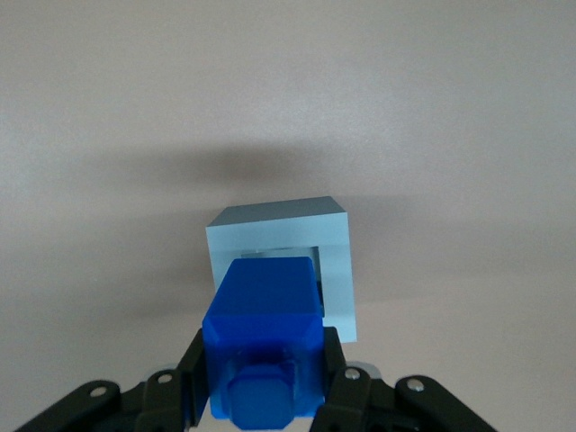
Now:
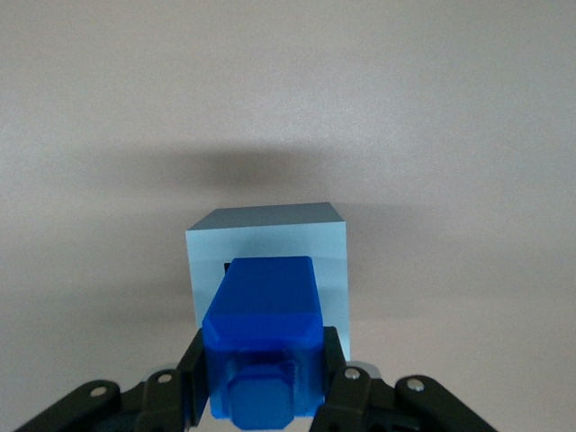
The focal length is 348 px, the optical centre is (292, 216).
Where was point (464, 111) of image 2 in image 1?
[450, 107]
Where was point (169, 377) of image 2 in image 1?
on the gripper
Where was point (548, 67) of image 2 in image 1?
[524, 64]
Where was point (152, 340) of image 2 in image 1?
[173, 330]
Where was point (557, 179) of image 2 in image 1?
[537, 166]
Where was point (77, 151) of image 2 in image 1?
[98, 159]
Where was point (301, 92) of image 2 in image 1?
[301, 96]
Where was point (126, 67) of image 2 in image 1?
[139, 80]
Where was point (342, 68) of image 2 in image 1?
[337, 73]
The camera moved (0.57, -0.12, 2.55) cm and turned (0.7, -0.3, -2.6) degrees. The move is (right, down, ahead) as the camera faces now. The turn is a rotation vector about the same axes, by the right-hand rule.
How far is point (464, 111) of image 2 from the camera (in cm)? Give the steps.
Same point in image 1: (450, 107)
Lens distortion: small
Without the rotation = (450, 107) rotated by (-0.7, 0.3, 2.6) degrees = (456, 119)
Disparity in x = 456 − 464 = -8 px, too small to triangulate
Depth by eye ≈ 26.2 cm
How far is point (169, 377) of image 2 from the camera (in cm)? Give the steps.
Same point in image 1: it moves with the camera, so can't triangulate
Depth by eye ≈ 10.5 cm
